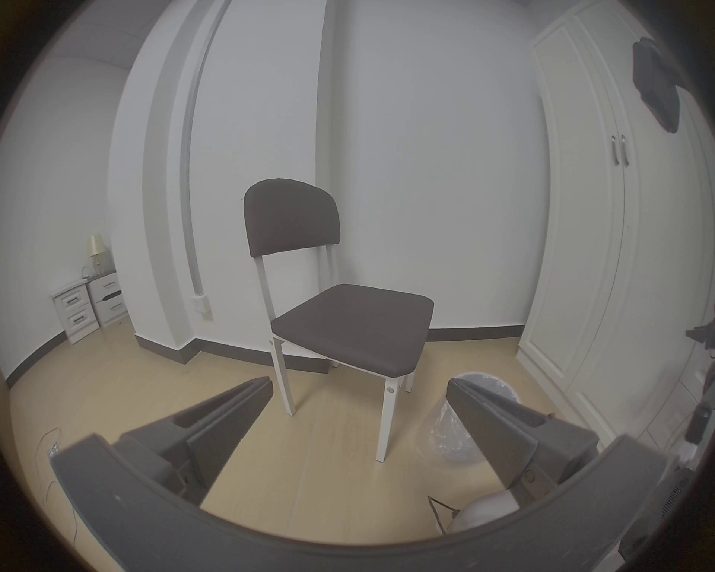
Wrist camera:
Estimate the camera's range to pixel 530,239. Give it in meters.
It's about 0.859 m away.
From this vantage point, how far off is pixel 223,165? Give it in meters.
It's about 0.589 m away.
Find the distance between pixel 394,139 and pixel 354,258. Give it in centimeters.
Approximately 62.6 cm.
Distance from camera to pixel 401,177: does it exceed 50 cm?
Yes
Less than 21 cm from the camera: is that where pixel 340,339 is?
No
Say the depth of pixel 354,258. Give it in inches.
I'd estimate 38.5 in.
